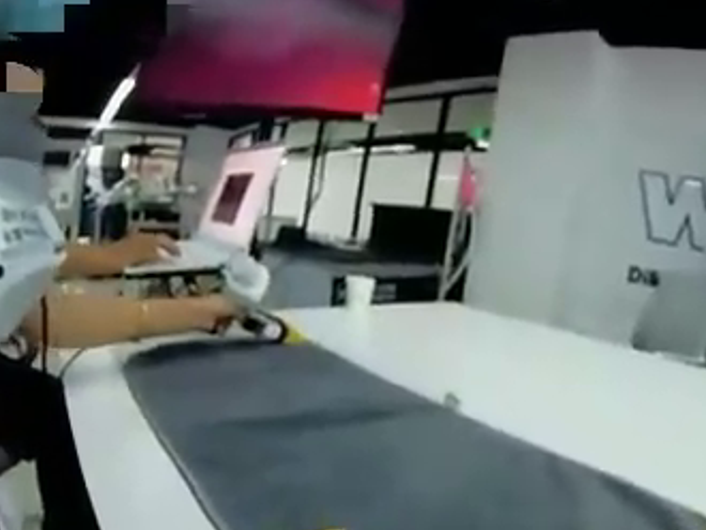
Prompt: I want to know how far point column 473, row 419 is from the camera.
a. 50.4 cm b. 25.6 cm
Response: a

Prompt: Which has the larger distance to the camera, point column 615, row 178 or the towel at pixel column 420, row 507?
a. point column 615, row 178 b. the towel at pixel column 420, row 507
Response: a

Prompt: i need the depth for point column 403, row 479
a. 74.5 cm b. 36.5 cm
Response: b

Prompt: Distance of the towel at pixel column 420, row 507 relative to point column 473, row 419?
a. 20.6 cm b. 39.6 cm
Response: a

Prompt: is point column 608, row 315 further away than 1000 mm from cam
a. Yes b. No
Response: a

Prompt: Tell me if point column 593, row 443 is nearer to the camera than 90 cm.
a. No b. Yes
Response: b

